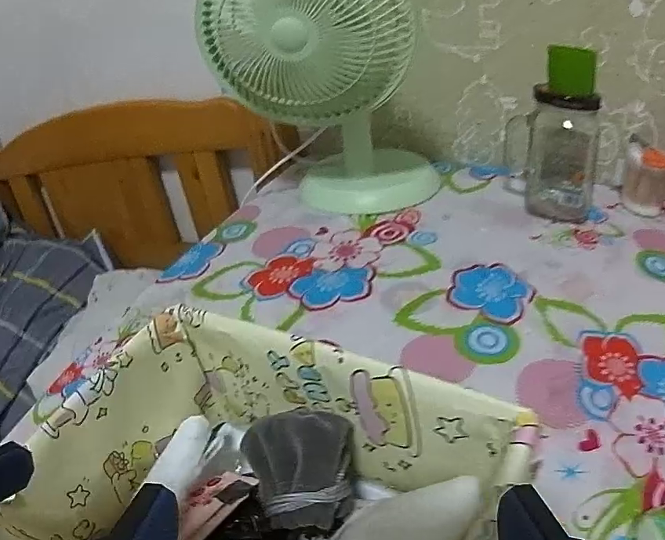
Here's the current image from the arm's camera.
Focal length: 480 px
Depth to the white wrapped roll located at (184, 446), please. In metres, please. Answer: 0.234
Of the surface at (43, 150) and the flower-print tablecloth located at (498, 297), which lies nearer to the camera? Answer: flower-print tablecloth located at (498, 297)
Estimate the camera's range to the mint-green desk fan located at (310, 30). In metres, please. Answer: 0.393
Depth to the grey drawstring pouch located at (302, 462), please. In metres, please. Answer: 0.192
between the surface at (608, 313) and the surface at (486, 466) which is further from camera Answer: surface at (608, 313)
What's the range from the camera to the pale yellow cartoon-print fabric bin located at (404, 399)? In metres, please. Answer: 0.192
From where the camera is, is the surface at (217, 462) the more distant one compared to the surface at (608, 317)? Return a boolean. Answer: False
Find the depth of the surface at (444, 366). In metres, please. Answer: 0.325
